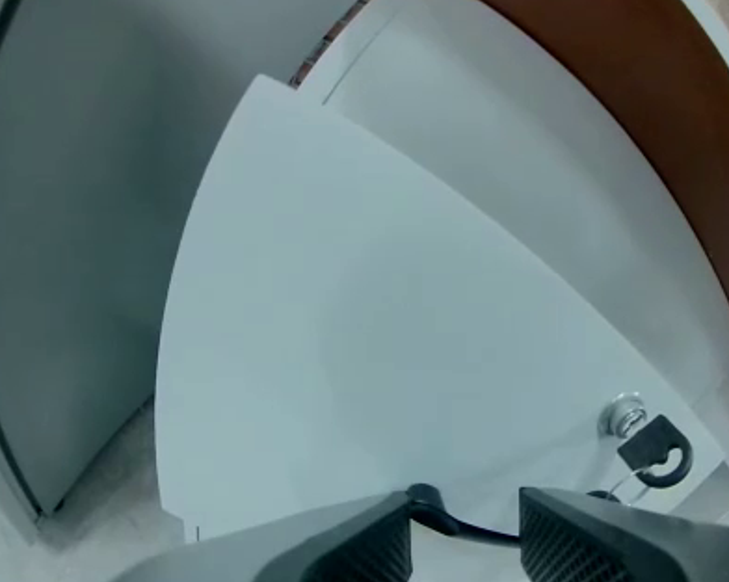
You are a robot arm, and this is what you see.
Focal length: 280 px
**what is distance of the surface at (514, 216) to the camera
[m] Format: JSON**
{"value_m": 0.106}

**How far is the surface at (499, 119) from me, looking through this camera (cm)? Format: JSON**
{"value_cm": 9.8}

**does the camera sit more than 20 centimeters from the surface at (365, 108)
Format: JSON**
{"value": false}

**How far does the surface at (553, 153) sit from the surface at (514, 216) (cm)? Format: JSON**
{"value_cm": 3.2}

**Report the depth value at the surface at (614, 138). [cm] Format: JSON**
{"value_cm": 8.9}

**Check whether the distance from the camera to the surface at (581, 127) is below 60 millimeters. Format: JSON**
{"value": false}

